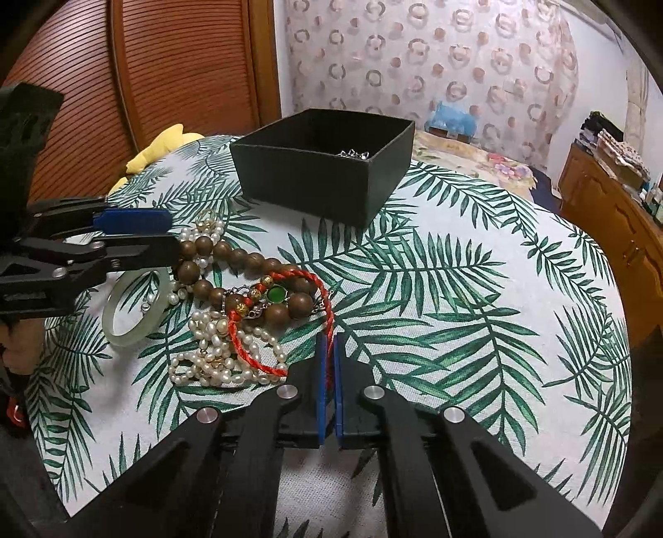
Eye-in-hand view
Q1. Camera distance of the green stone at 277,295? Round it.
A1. 6 in

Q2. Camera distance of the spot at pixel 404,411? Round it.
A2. 3 in

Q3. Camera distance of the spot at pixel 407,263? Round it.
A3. 7 in

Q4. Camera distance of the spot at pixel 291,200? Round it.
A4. 8 in

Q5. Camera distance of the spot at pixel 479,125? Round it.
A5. 55 in

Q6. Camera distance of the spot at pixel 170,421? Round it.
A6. 4 in

